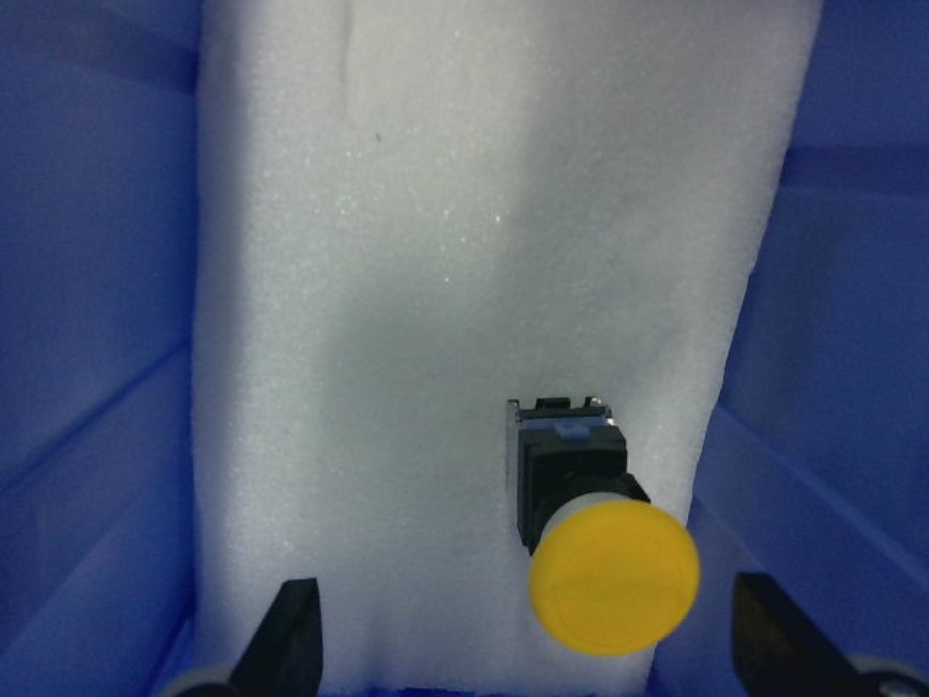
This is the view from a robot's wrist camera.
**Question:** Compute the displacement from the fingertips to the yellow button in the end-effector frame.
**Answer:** Right by 2cm, up by 1cm, back by 1cm.

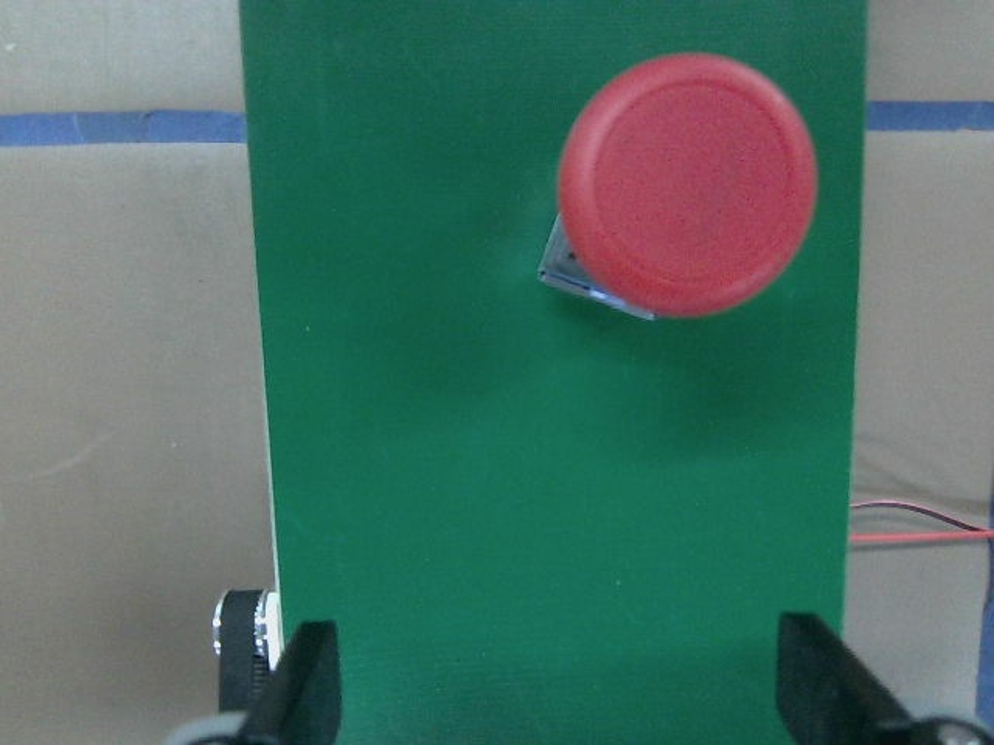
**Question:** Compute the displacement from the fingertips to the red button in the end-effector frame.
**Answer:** Right by 2cm, up by 10cm, back by 3cm.

